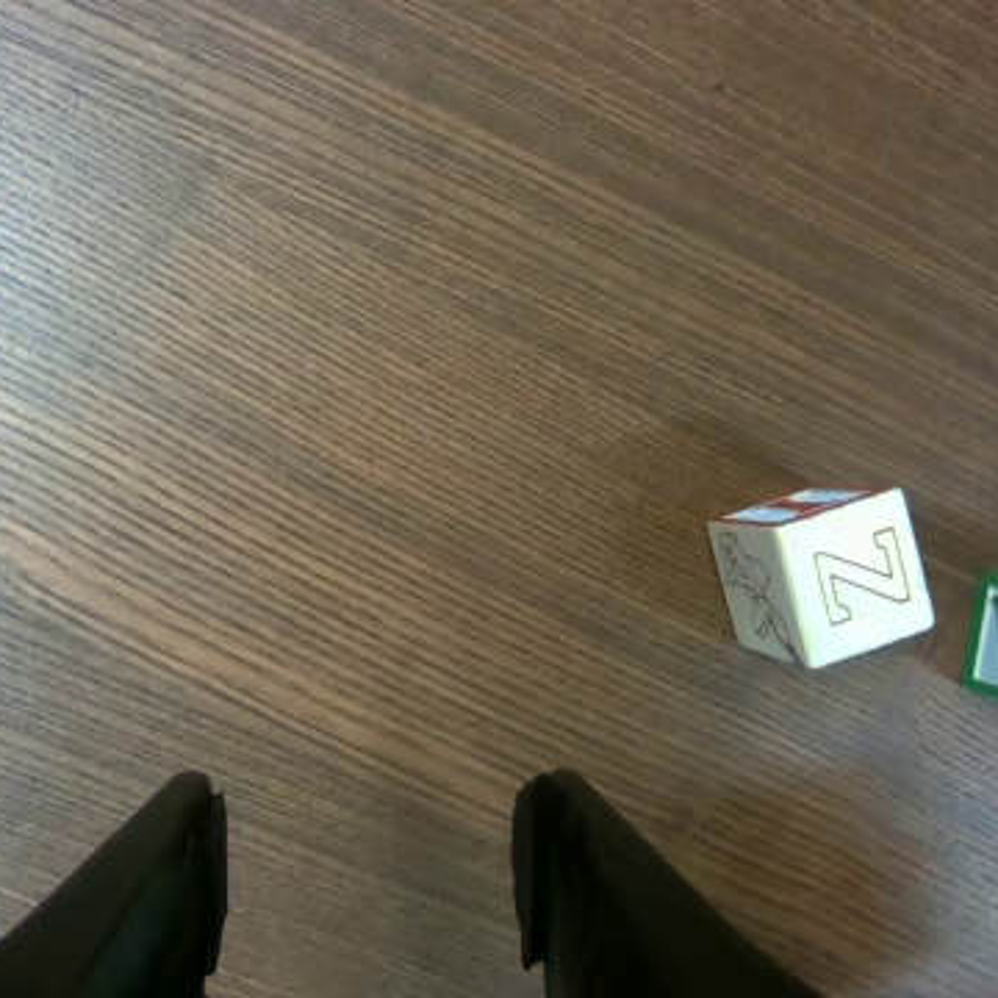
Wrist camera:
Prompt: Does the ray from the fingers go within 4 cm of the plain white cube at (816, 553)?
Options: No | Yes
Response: No

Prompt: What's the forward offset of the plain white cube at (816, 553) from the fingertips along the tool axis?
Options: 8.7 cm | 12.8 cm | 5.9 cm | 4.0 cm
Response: 8.7 cm

